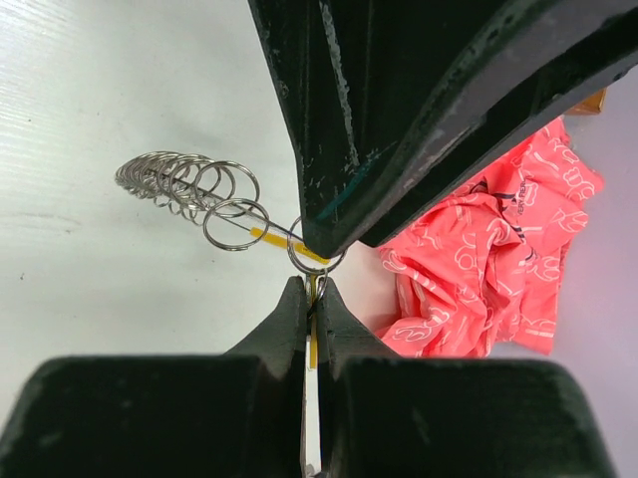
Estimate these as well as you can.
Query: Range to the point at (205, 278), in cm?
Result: 32.6
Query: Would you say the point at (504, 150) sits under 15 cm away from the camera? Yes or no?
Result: yes
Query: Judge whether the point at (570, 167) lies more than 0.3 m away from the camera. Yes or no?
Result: yes
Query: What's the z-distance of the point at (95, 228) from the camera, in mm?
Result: 269
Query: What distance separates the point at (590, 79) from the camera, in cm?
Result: 7.1
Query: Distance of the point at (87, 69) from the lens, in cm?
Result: 24.4
